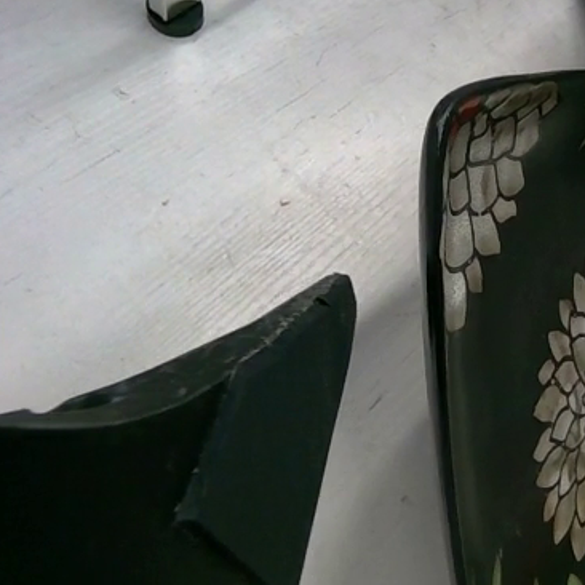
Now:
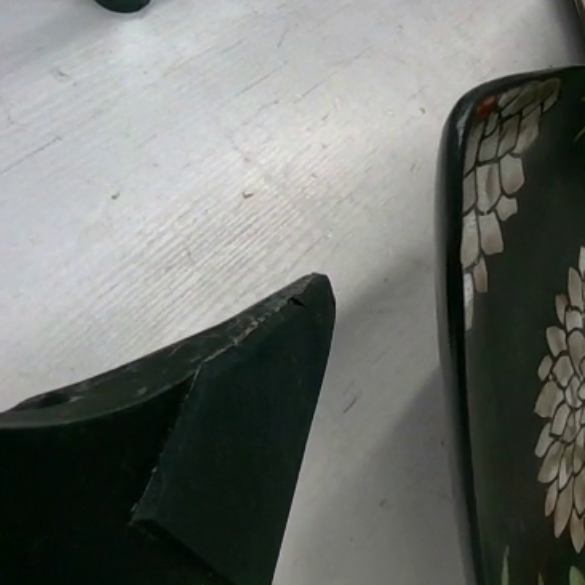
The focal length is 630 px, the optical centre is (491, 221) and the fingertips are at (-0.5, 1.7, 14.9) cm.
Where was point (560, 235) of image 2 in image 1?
[565, 240]
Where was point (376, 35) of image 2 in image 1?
[410, 54]
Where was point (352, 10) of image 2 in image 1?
[387, 30]
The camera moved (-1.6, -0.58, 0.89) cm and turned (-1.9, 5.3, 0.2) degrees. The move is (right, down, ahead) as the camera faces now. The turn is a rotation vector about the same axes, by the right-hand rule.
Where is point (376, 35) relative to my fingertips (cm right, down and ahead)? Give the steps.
Same point in image 1: (410, 54)
Lens distortion: small
Without the rotation = (410, 54) rotated by (1.9, -5.3, -0.2) degrees = (348, 29)
Disparity in x = 348 - 376 = -28 px
Pixels from centre = 348 - 491 = -143 px
Depth = (focal length * move right - pixels from centre * move ahead) / disparity = (630 * (-1.6) - (-143) * 0.89) / (-28) = (-1008 - (-127.27)) / (-28) = -880.73 / (-28) = 31.5 cm
Right of the camera = (x - centre x) * depth / focal length = (376 - 491) * 31.5 / 630 = -5.8 cm
Down from the camera = (y - centre y) * depth / focal length = (35 - 221) * 31.5 / 630 = -9.3 cm
Offset = (right, down, depth) - fingertips = (-5.8, -9.3, 31.5) - (-0.5, 1.7, 14.9) = (-5.3, -11.0, 16.6) cm
If I closed now, would that point be between the fingertips? no
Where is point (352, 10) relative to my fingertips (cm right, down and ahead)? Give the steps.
Same point in image 1: (387, 30)
Lens distortion: small
Without the rotation = (387, 30) rotated by (1.9, -5.3, -0.2) degrees = (324, 3)
Disparity in x = 324 - 352 = -28 px
Pixels from centre = 324 - 491 = -167 px
Depth = (focal length * move right - pixels from centre * move ahead) / disparity = (630 * (-1.6) - (-167) * 0.89) / (-28) = (-1008 - (-148.63)) / (-28) = -859.37 / (-28) = 30.7 cm
Right of the camera = (x - centre x) * depth / focal length = (352 - 491) * 30.7 / 630 = -6.8 cm
Down from the camera = (y - centre y) * depth / focal length = (10 - 221) * 30.7 / 630 = -10.3 cm
Offset = (right, down, depth) - fingertips = (-6.8, -10.3, 30.7) - (-0.5, 1.7, 14.9) = (-6.3, -12.0, 15.8) cm
If I closed now, would that point be between the fingertips? no
